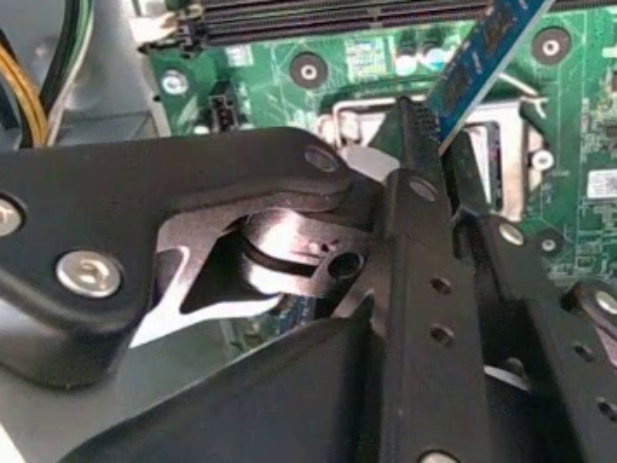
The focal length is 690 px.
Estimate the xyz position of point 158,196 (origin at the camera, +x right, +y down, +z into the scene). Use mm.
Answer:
(-20, -5, 93)

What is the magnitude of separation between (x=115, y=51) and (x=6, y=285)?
172 mm

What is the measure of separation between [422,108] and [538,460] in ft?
0.32

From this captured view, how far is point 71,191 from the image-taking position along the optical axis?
8.8 cm

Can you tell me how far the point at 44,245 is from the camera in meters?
0.08

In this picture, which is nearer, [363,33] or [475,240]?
[475,240]

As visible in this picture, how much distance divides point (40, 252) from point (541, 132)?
0.18 meters

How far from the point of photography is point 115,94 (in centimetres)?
23.8

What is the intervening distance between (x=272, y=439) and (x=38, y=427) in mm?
24

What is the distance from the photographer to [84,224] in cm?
8.5

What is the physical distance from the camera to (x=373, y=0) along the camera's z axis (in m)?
0.19

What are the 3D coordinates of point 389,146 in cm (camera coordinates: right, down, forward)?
(1.8, -1.9, 15.1)

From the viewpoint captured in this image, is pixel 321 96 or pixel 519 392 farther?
pixel 321 96

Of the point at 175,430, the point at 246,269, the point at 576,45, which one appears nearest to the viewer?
the point at 175,430

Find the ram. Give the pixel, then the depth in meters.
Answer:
[513, 14], 0.136 meters

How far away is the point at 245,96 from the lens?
0.22m

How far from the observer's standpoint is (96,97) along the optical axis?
0.24 m

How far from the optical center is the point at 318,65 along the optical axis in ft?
0.70
